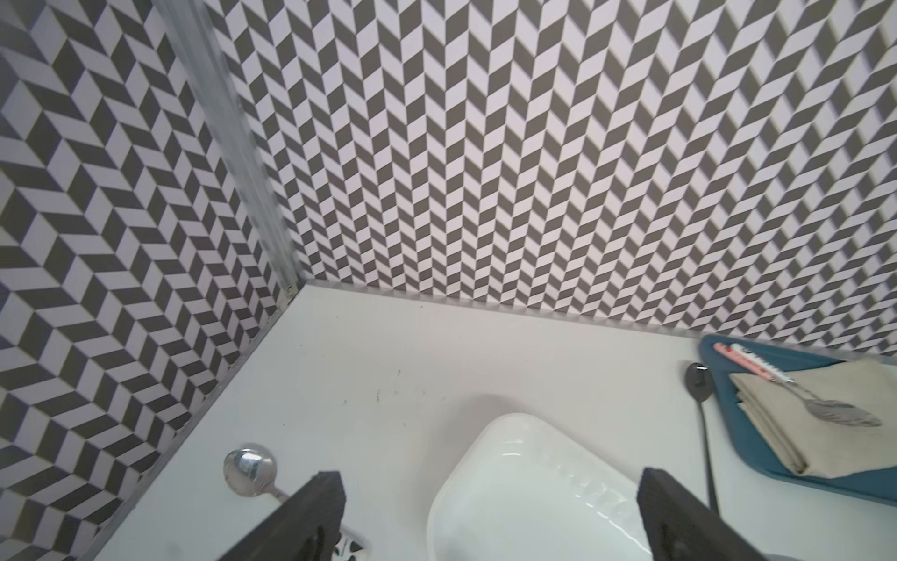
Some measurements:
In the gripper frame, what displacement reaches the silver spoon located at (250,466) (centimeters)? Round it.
In the end effector's own frame, reaching the silver spoon located at (250,466) takes a move of 24 cm to the left, 22 cm down and 16 cm forward.
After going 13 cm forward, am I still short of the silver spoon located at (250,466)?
yep
